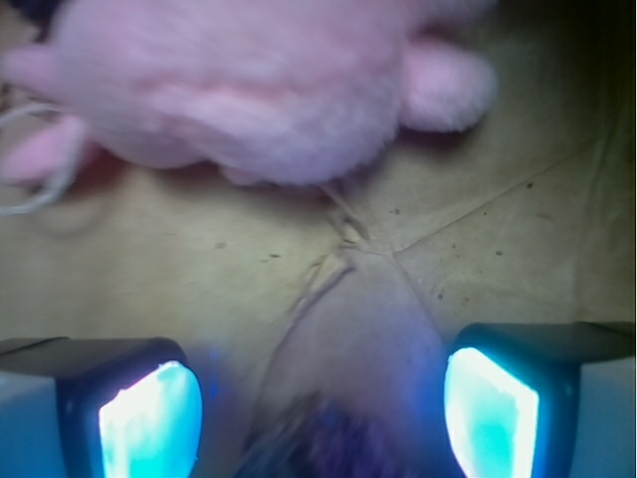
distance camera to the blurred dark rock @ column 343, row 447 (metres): 0.071
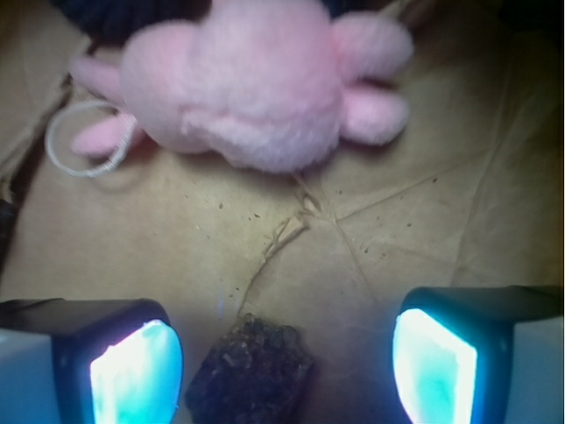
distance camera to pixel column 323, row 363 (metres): 0.093
